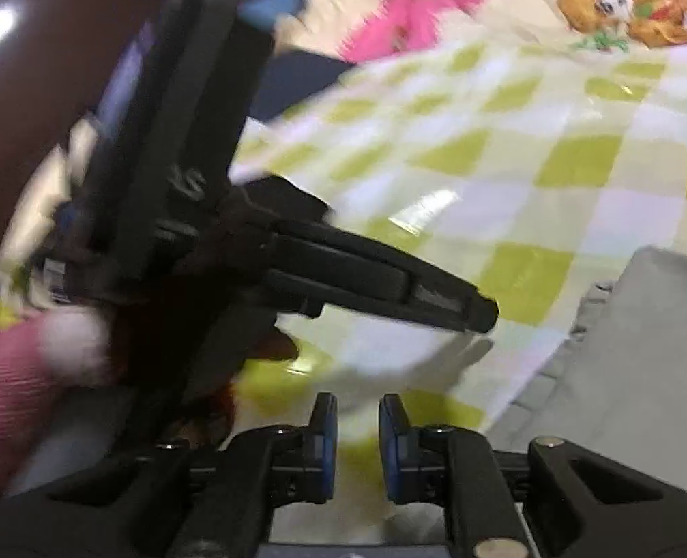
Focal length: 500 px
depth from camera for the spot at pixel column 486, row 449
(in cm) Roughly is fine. 9 cm
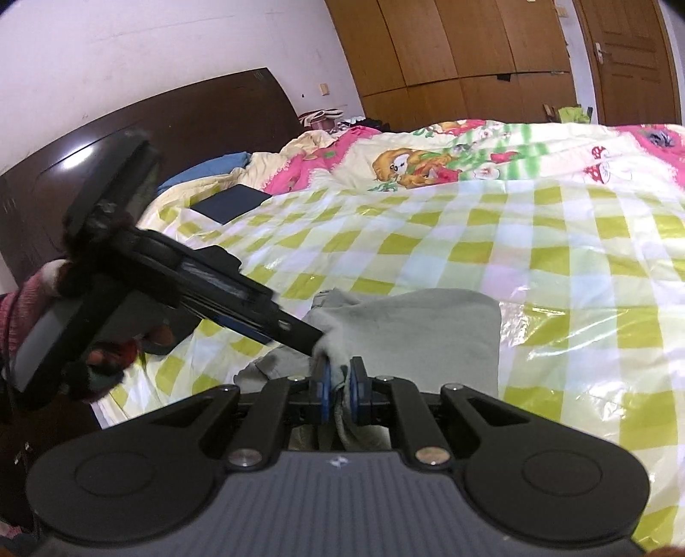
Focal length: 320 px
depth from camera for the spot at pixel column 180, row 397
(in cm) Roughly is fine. 35 cm
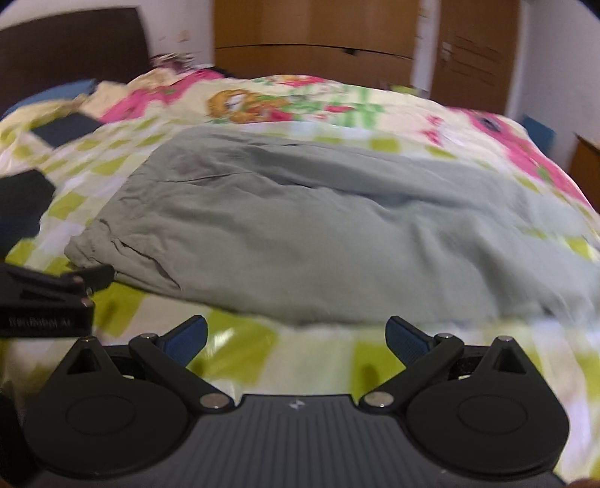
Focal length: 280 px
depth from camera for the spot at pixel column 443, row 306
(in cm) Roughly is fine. 21 cm
